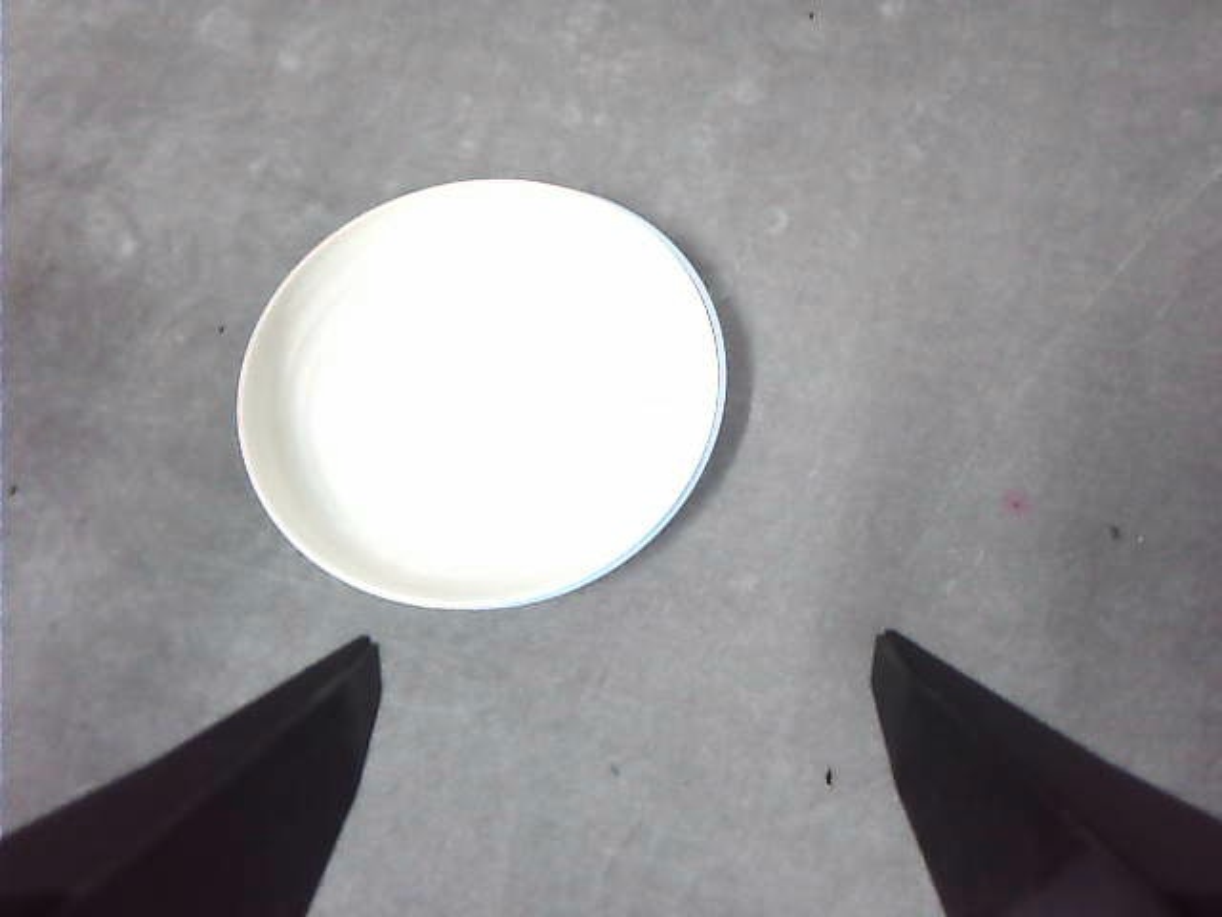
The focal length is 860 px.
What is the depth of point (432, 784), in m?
0.34
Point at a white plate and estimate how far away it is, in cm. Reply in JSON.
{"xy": [482, 386], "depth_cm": 39.5}
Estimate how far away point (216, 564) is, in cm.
38.5
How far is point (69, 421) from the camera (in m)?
0.42
